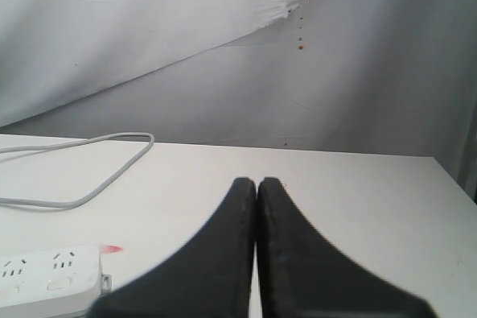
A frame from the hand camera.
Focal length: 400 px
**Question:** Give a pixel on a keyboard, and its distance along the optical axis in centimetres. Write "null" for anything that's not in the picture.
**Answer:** null

